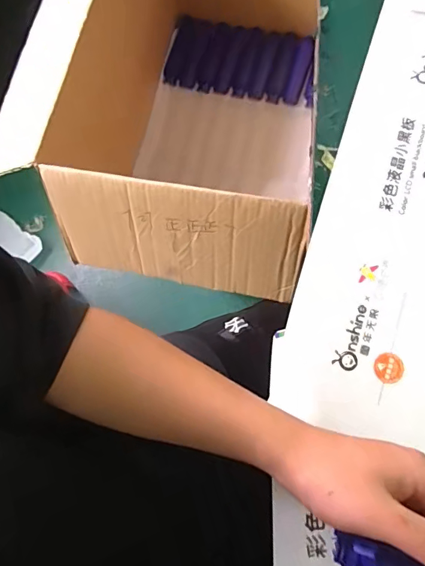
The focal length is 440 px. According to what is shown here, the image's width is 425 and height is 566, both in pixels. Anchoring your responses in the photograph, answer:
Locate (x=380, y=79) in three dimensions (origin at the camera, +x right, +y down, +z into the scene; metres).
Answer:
(0.156, -0.188, 0.394)

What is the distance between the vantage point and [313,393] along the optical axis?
33.5 centimetres

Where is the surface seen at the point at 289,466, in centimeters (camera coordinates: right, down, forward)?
(4.9, 11.4, 27.8)

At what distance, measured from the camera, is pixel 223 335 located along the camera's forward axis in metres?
0.54

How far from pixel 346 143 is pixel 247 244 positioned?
219 mm

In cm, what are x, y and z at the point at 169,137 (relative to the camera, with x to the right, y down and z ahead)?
(-8.5, -29.4, 89.1)

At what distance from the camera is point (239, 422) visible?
0.29 meters

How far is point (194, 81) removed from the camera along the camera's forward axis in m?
0.93

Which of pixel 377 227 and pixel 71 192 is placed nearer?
pixel 377 227

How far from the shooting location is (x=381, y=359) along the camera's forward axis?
1.100 ft

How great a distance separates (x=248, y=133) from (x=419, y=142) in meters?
0.51

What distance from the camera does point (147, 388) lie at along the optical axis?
1.009ft

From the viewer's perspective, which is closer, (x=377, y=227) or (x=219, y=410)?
(x=219, y=410)

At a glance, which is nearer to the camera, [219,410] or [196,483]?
[219,410]

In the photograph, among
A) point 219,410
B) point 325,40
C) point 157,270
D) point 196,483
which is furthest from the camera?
point 157,270

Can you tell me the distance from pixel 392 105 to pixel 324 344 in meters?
0.23

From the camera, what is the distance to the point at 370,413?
327 mm

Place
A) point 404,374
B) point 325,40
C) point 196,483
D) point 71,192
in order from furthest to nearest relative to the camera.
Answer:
1. point 71,192
2. point 325,40
3. point 196,483
4. point 404,374

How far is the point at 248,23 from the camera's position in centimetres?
97.6

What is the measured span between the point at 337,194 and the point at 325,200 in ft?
0.04

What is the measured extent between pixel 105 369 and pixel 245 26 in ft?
3.08

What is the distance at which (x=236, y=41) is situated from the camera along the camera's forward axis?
93.4 centimetres

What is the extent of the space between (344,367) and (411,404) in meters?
0.06
